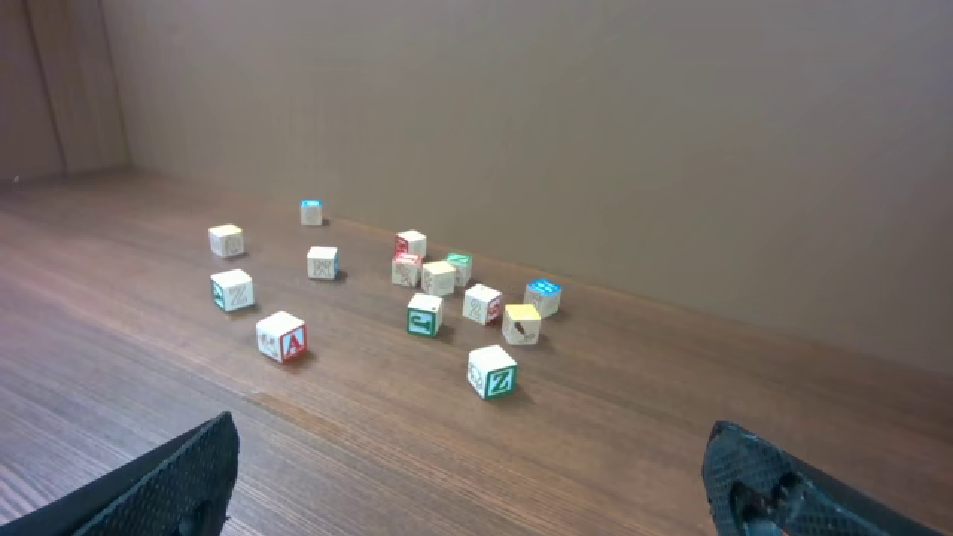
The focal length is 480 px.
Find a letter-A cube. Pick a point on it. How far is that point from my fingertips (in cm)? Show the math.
Where the fingertips would meet: pixel (471, 443), depth ~ 9.5 cm
Letter-A cube: pixel (279, 329), depth ~ 41.4 cm
Forward = object depth - fingertip depth = 41.4 - 9.5 = 31.9 cm
Right of the fingertips ~ -16.5 cm
Down from the fingertips ~ 2.0 cm
Distance = sqrt(forward**2 + right**2 + down**2) = sqrt(31.9**2 + (-16.5)**2 + 2.0**2) = 36.0 cm
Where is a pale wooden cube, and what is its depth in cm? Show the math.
Pixel: (233, 292)
Edges: (228, 271), (236, 309)
Size in pixels = sqrt((236 - 228)**2 + (309 - 271)**2) = 39 px
Physical size ~ 3.9 cm
Depth = focal length * physical size / size in pixels = 480 * 3.9 / 39 = 48.0 cm
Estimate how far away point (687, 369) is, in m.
0.468
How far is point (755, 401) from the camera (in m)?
0.433
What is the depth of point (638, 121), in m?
0.550
